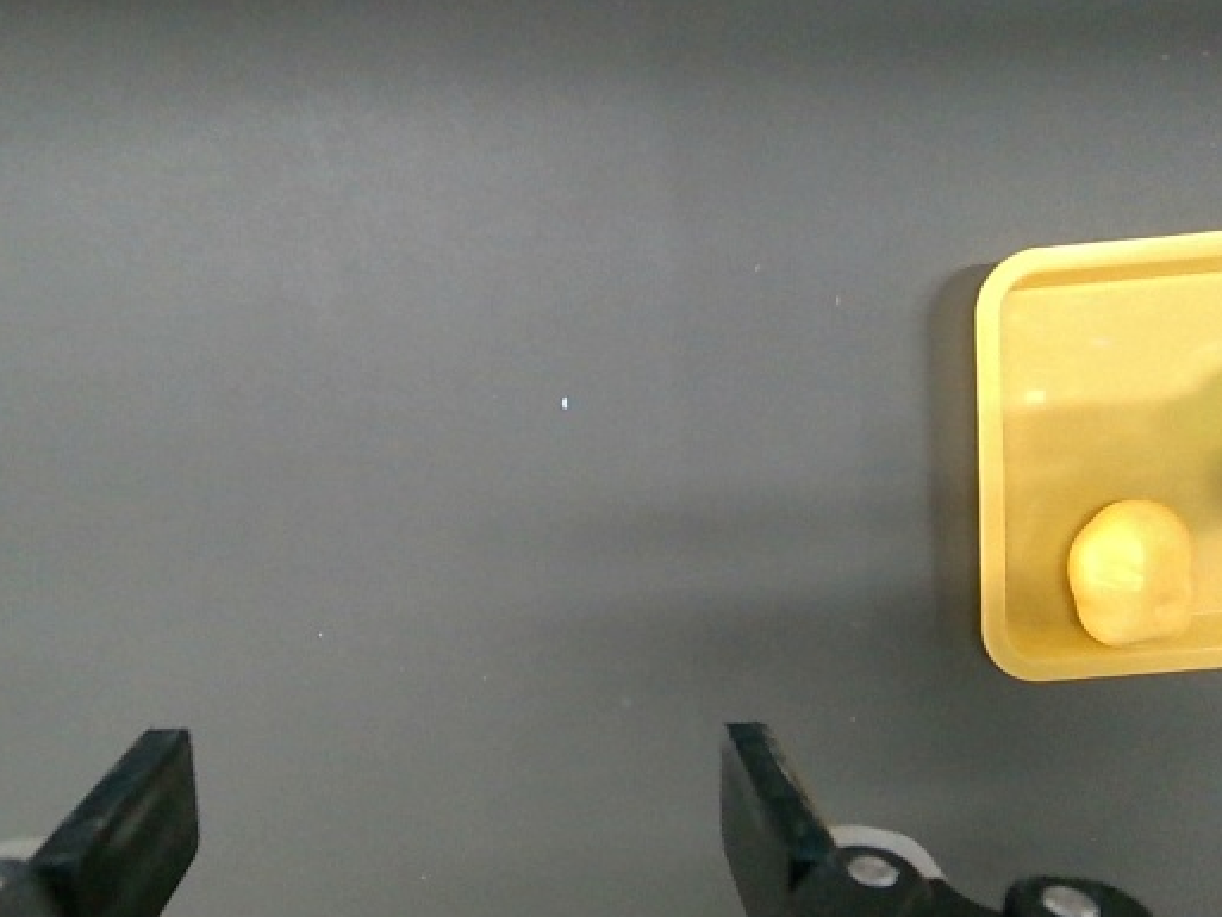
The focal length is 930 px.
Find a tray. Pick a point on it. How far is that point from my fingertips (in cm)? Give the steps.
Where the fingertips would meet: pixel (461, 787), depth ≈ 16.4 cm
Tray: pixel (1118, 346), depth ≈ 55.9 cm
Ahead = object depth − fingertip depth = 55.9 − 16.4 = 39.5 cm
Right of the fingertips ≈ 37.6 cm
Down from the fingertips ≈ -11.9 cm
Total distance = √(ahead² + right² + down²) = √(39.5² + 37.6² + (-11.9)²) = 55.8 cm
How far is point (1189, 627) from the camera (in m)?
0.575
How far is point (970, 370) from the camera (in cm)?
56.6
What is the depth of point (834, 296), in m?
0.561
